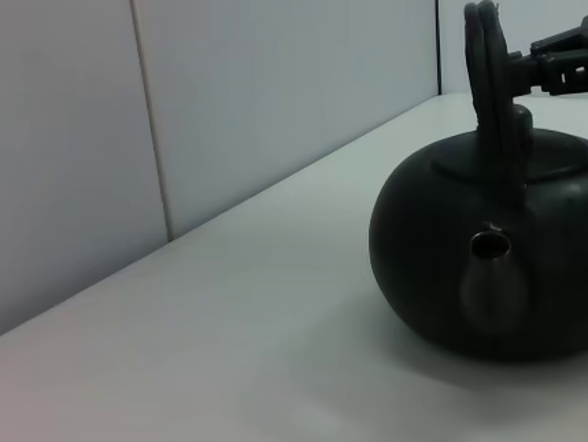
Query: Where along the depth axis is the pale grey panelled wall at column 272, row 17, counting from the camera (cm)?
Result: 59.9 cm.
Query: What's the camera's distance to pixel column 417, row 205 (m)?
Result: 0.363 m.
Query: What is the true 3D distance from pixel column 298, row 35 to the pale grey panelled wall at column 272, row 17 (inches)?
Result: 1.4 in.
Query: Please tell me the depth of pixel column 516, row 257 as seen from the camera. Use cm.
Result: 33.5 cm.
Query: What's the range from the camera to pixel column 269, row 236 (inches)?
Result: 21.3 in.
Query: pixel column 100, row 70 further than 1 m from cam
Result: Nope.
